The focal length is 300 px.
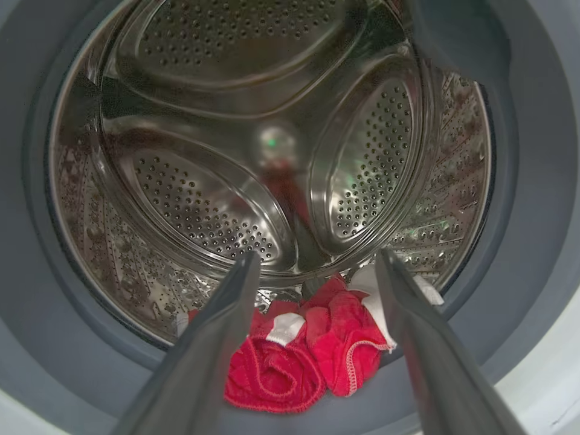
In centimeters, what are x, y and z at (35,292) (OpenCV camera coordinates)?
(-13.4, 4.0, 16.0)

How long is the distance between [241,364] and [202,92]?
36.4cm

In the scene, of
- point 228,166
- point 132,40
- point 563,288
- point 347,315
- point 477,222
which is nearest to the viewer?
point 563,288

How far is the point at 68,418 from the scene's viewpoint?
16.2 cm

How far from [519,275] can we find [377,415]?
0.477 ft

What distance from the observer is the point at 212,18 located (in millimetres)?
404

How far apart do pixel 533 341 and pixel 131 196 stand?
543mm

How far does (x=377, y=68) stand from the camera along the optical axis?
1.384ft

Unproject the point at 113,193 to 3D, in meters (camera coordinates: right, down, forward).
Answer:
(-0.263, -0.036, 0.464)

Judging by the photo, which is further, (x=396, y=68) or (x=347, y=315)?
(x=396, y=68)

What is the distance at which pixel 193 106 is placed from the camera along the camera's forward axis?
17.36 inches

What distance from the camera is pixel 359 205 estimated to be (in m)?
0.51

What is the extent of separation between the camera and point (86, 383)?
169 mm

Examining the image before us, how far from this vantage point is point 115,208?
459mm

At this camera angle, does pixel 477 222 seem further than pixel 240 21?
No

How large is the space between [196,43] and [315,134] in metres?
0.20

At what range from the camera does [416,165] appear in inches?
18.89
